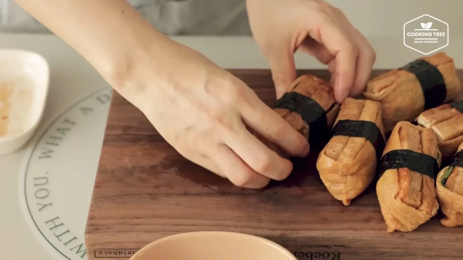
**Question:** How long would the fried tofu pouch at <408, 184> be if I held it up to a ruler? A rough figure will do.
**Answer:** Approximately 0.08 metres

**Question:** What's the distance to the fried tofu pouch at <408, 184> from the camera position? A rough figure will do.
**Answer:** Approximately 0.53 metres

**Question:** What is the Euclidean distance between the nori seaweed strip at <409, 162> and the fried tofu pouch at <408, 184>? A rough figure will do.
**Answer:** Approximately 0.02 metres

